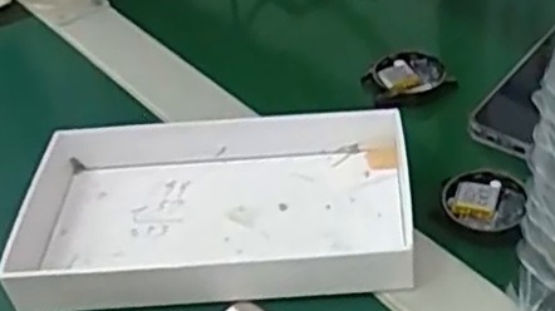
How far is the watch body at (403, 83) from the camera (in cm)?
48.2
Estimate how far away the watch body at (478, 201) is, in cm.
40.1
